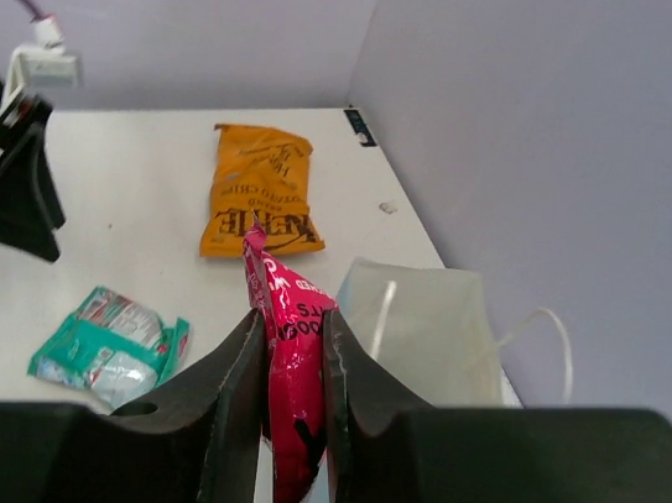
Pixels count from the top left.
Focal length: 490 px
small pink wrapper (x, y): [290, 360]
